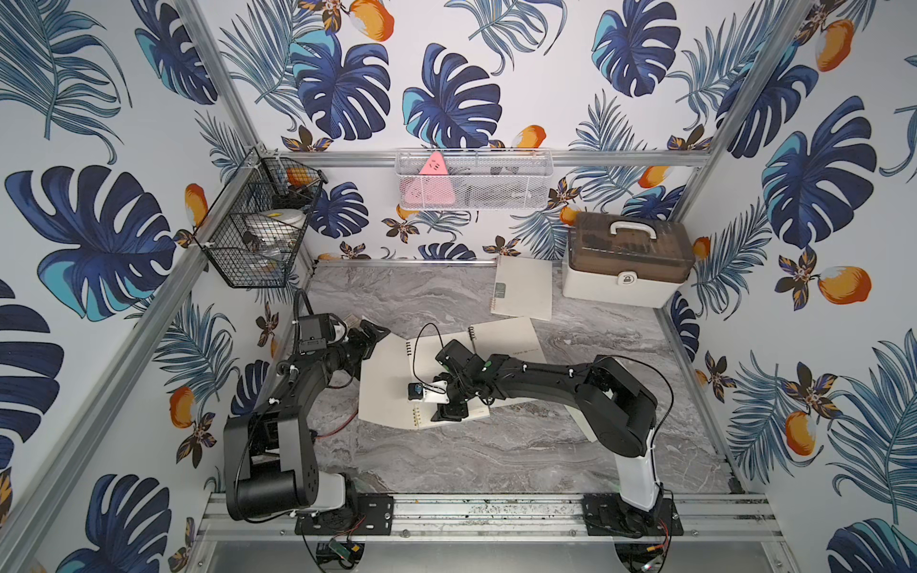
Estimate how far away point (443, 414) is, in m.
0.781
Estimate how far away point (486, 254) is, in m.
1.256
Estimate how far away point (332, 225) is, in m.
1.164
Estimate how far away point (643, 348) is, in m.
1.030
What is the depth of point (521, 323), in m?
1.084
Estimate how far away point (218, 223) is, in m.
0.760
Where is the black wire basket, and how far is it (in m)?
(254, 234), 0.831 m
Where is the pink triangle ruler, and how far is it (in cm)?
(433, 186), 88.7 cm
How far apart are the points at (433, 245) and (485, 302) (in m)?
0.281
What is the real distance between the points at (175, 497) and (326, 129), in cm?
86.5
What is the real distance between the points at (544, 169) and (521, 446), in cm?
71.5
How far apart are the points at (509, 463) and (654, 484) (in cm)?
31.3
